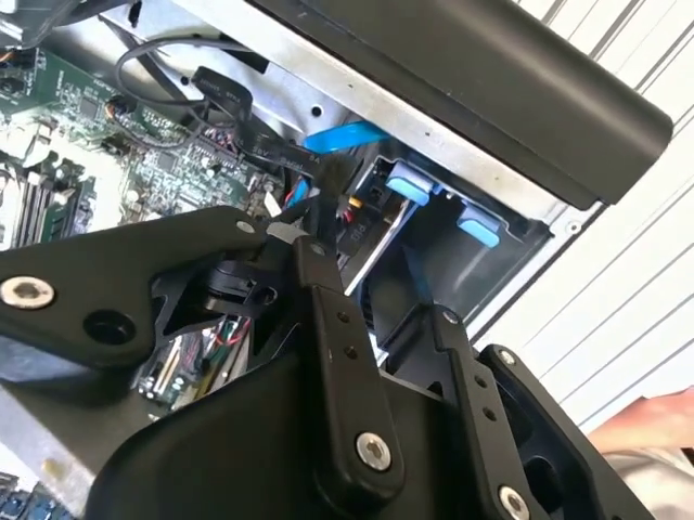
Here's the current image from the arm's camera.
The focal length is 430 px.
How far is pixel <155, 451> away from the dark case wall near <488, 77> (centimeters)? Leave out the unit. 12.7
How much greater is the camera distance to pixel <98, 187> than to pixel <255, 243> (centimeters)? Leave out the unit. 21.0
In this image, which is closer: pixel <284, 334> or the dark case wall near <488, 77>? pixel <284, 334>
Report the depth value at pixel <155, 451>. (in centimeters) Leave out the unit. 5.8
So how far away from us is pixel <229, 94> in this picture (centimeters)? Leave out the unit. 16.0
